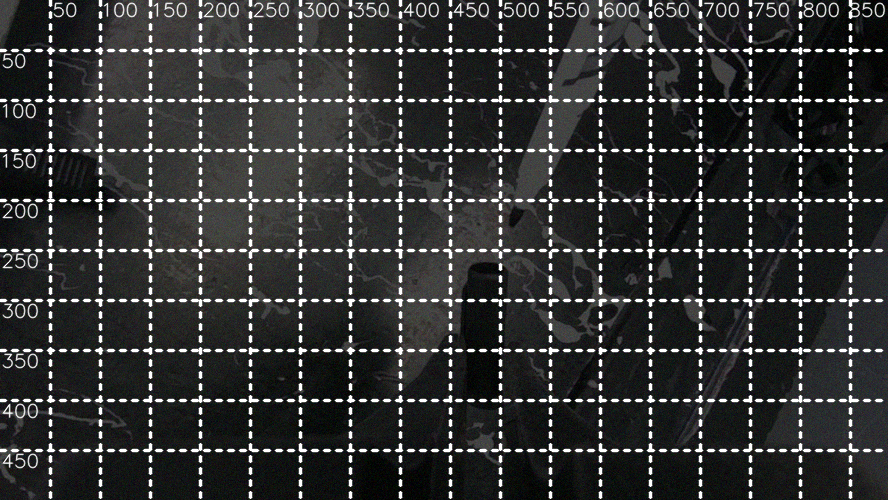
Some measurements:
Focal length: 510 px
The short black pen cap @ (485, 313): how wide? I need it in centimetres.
1.2 centimetres or so.

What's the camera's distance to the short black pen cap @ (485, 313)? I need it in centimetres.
I'd say 14.2 centimetres.

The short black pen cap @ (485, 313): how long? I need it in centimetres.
4.1 centimetres or so.

